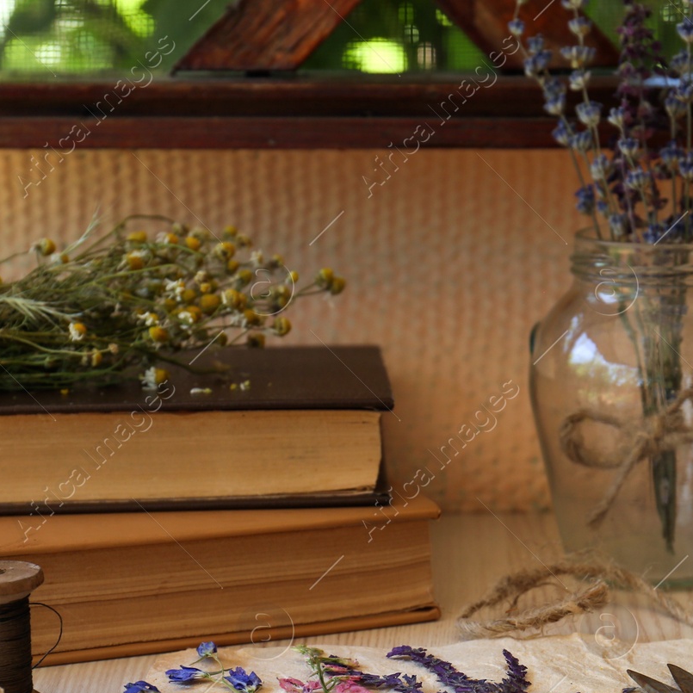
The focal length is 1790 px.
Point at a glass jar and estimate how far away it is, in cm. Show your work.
Location: (662, 405)
Opposite edges: (662, 245), (662, 584)
Size in the image = 584 − 245 = 339 px
True size ≈ 10.1 cm
Depth = focal length × true size / size in the image = 1790 × 10.1 / 339 = 53.3 cm
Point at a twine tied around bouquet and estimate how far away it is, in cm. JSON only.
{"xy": [648, 438], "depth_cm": 52.8}
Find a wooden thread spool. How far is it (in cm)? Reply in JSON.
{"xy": [0, 631], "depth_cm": 43.7}
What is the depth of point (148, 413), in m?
0.49
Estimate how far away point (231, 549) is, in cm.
48.8
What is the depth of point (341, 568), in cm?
49.8
